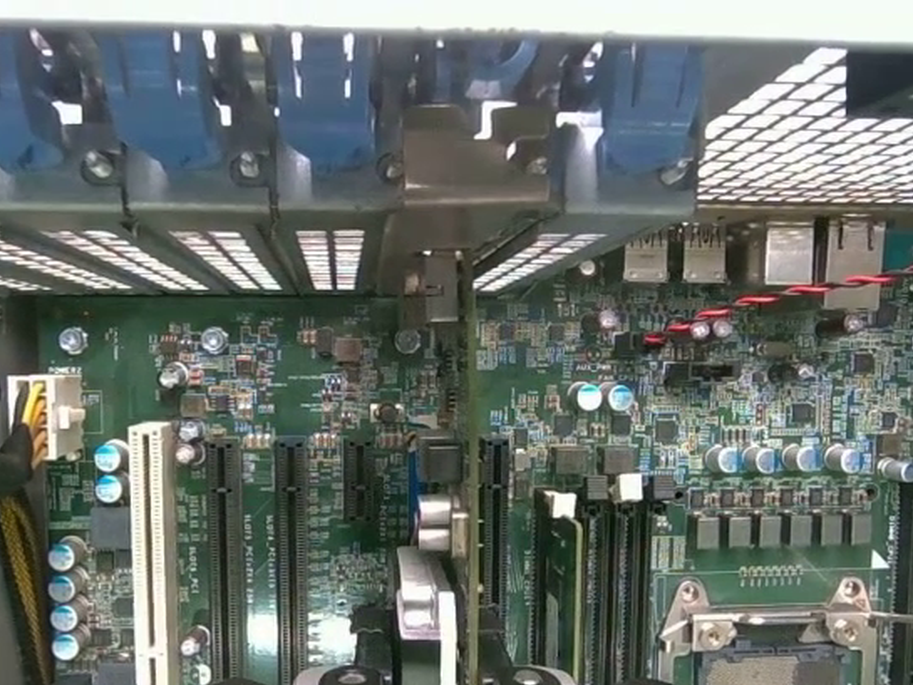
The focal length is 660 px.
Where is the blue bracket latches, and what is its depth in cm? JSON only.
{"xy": [324, 84], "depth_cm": 7.9}
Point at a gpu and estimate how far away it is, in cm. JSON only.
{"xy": [428, 628], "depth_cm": 12.5}
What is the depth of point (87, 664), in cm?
20.1
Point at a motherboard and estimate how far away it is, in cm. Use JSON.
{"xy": [359, 421], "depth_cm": 20.3}
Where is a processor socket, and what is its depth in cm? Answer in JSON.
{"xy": [768, 645], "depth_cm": 21.5}
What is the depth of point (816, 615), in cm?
21.5
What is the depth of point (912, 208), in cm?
17.2
